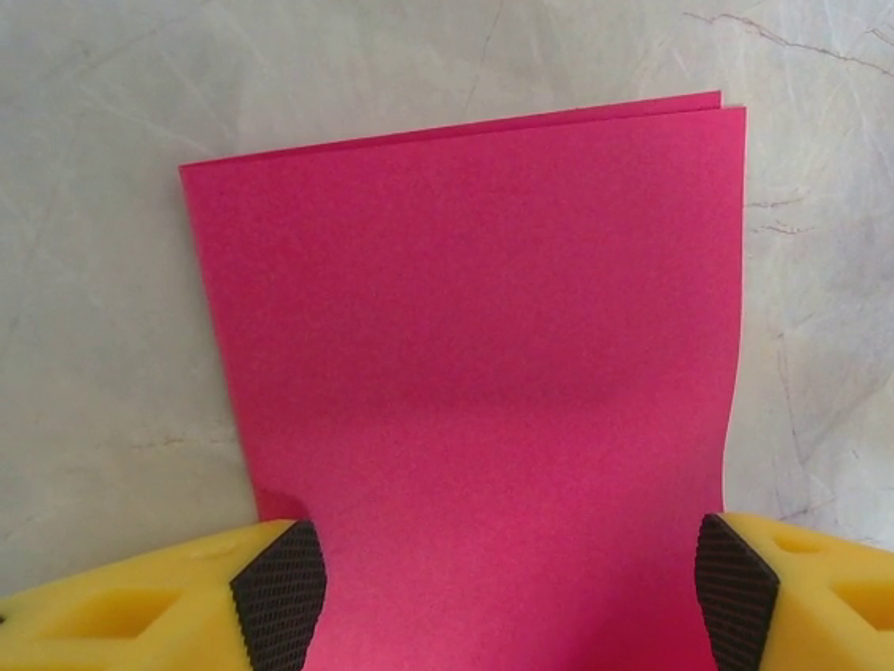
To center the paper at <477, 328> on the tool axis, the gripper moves 0.004 m left and 0.028 m up.
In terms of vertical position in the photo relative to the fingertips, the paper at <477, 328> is further up.
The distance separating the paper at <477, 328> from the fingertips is 0.033 m.
